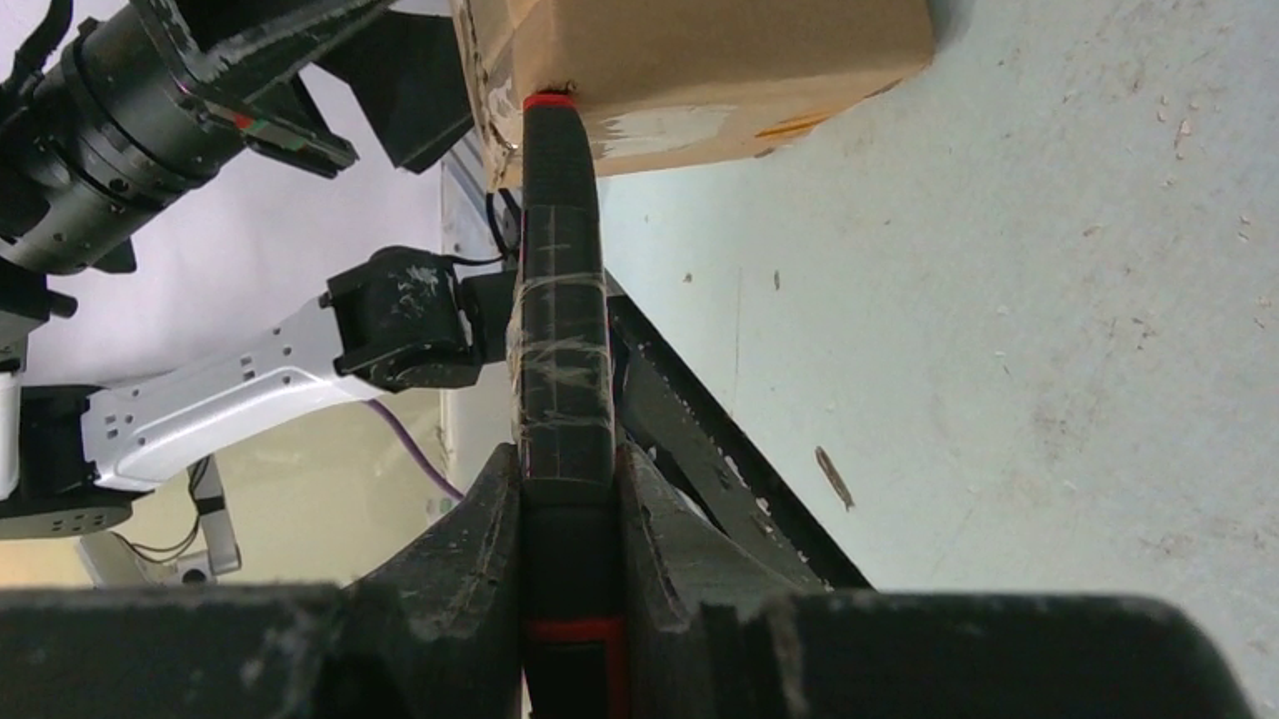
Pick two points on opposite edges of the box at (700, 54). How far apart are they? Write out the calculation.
True span ≈ 13.5 cm
Edge pixels: (465, 79), (934, 30)
Apparent span = √((934 − 465)² + (79 − 30)²) = 472 px
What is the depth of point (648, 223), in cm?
39.0
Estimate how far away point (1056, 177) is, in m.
0.190
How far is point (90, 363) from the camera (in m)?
0.717
